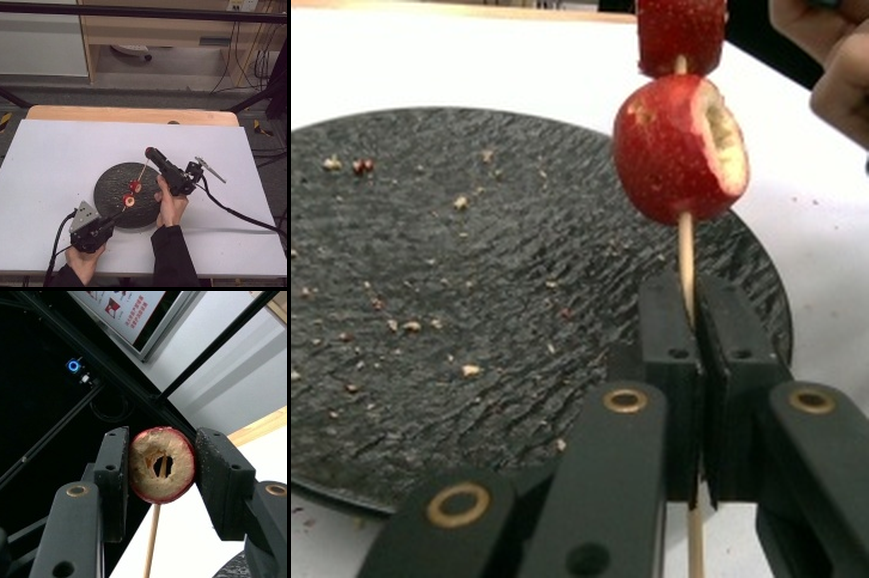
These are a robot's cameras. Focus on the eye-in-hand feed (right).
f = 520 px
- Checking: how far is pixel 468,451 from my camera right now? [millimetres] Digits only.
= 136
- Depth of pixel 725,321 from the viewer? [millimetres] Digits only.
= 86
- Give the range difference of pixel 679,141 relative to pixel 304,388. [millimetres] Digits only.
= -47
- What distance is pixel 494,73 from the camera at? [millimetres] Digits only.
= 358
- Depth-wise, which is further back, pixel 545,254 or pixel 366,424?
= pixel 545,254
